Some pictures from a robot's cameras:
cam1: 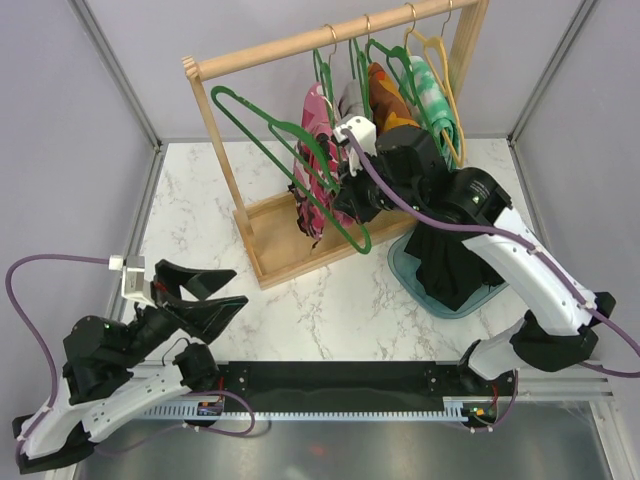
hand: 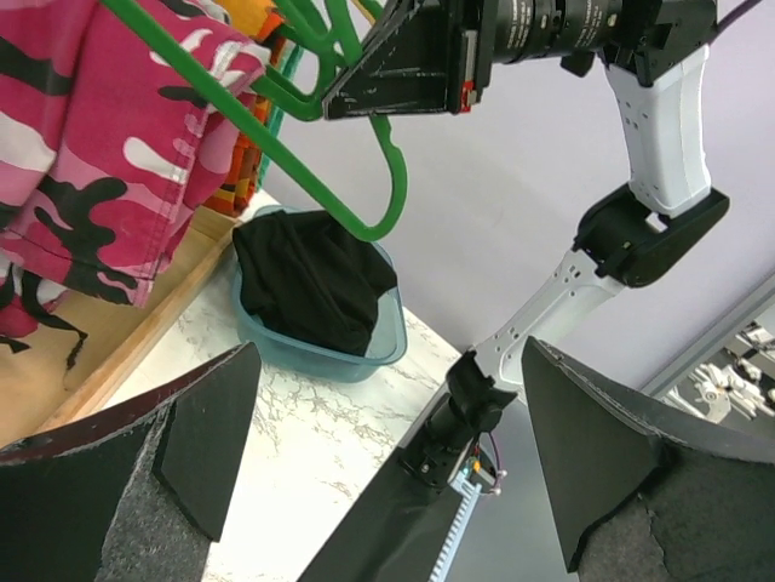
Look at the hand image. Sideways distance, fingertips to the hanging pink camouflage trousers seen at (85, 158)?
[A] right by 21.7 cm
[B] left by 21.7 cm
B
